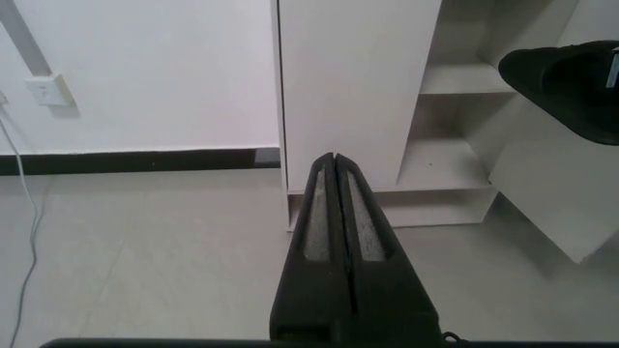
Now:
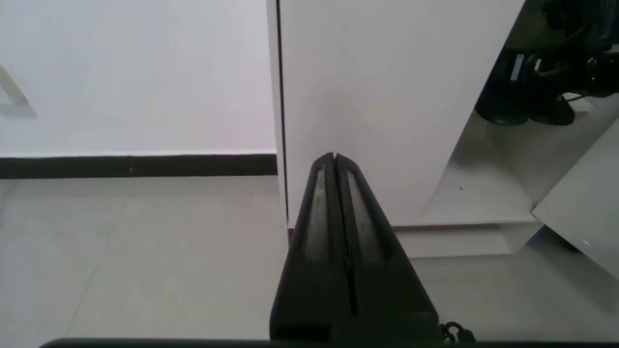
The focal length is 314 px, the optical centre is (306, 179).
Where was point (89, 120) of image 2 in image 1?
[124, 120]
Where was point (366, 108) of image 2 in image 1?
[344, 86]
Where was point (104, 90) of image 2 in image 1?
[139, 94]
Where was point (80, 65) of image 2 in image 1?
[122, 73]
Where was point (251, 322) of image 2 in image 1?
[260, 276]
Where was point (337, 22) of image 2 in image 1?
[320, 23]
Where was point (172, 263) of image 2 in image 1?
[192, 235]
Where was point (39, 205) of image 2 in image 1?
[76, 194]
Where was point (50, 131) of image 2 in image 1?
[90, 131]
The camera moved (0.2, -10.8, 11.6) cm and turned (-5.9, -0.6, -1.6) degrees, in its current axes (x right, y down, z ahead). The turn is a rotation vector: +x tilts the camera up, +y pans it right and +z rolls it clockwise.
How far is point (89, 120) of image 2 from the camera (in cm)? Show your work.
Match in image 1: (124, 120)
Lens distortion: small
Without the rotation = (124, 120) rotated by (5.9, 0.6, 1.6) degrees = (126, 81)
Shift in y = 81 - 120 = -39 px
Pixels from centre = 81 - 179 = -98 px
Depth = (focal length * move down - pixels from centre * move ahead) / shift = (314 * (-10.8) - (-98) * 11.6) / (-39) = (-3391.2 - (-1136.8)) / (-39) = -2254.4 / (-39) = 57.8 cm
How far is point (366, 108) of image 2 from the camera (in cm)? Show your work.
Match in image 1: (344, 86)
Lens distortion: small
Without the rotation = (344, 86) rotated by (5.9, 0.6, 1.6) degrees = (352, 51)
Shift in y = 51 - 108 = -57 px
Pixels from centre = 51 - 179 = -128 px
Depth = (focal length * move down - pixels from centre * move ahead) / shift = (314 * (-10.8) - (-128) * 11.6) / (-57) = (-3391.2 - (-1484.8)) / (-57) = -1906.4 / (-57) = 33.4 cm
